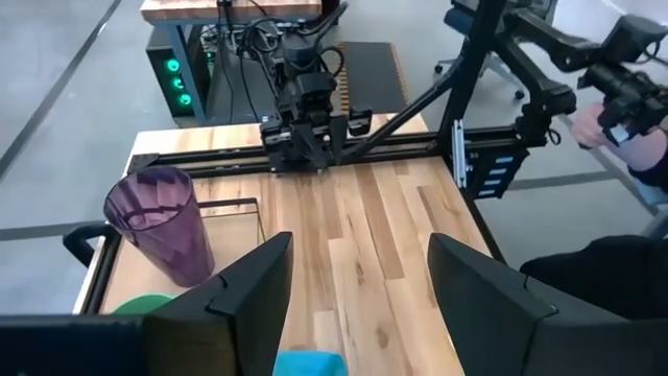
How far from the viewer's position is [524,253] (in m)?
1.71

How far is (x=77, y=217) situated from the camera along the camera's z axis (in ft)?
5.69

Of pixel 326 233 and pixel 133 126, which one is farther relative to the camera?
pixel 133 126

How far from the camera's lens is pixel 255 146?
2.756 feet

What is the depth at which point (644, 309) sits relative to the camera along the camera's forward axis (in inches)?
31.26

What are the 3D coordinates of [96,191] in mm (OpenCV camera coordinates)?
(-1332, 6, 1860)

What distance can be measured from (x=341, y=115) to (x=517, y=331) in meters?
0.49

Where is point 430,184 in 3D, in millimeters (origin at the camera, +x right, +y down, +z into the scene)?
(220, -15, 790)

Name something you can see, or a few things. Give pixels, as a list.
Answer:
- tumbler [162,224]

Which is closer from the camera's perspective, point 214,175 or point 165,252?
point 165,252

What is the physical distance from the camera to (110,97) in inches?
96.80

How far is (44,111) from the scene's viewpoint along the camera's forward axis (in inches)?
92.16

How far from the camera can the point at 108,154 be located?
81.21 inches

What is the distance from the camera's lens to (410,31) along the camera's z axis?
305.0cm

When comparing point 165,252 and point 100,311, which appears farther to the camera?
point 100,311

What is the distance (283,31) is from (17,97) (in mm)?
2979

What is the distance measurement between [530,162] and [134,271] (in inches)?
89.96

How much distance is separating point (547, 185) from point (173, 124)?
94.35 inches
